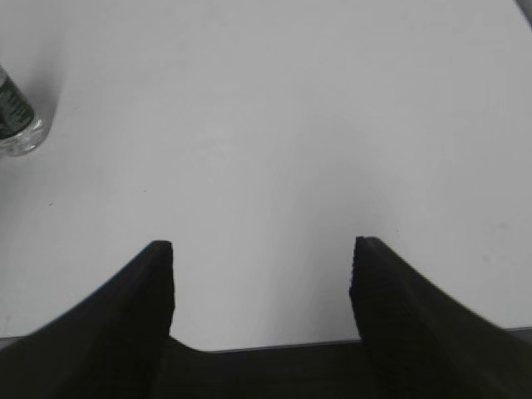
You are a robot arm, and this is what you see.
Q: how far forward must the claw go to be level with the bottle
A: 32.2 centimetres
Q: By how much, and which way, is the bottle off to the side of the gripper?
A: 24.7 centimetres left
